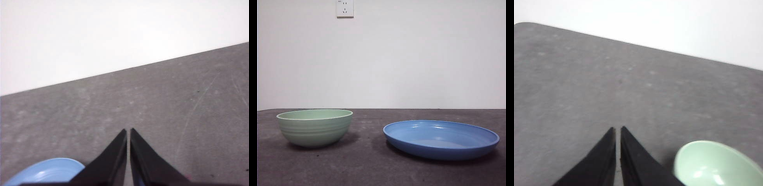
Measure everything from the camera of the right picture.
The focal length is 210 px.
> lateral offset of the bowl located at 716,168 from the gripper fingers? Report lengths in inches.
Right by 5.8 in.
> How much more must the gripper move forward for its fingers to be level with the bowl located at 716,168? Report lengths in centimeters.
15.0 cm.
